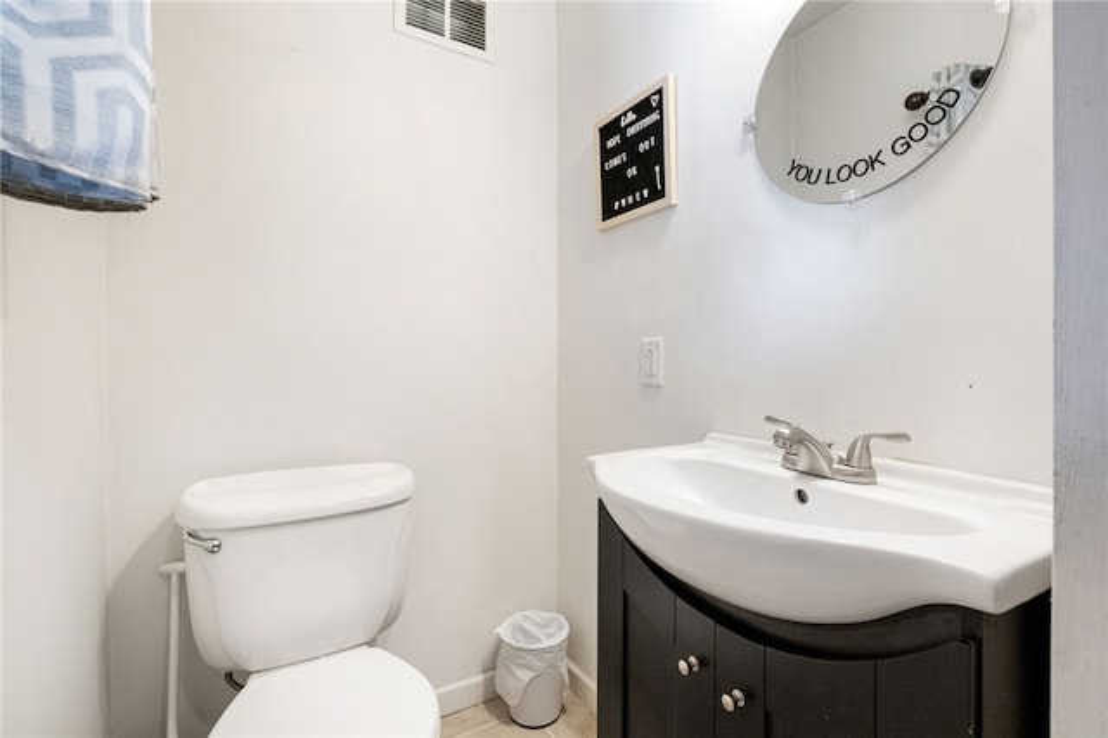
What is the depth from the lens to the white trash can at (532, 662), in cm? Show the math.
Edge pixels: (533, 610), (529, 728)
True size across the view ≈ 32.8 cm
Size in pixels = sqrt((533 - 529)^2 + (728 - 610)^2) = 118 px
Focal length ≈ 510 px
Depth = focal length * true size / size in pixels = 510 * 32.8 / 118 = 141.8 cm
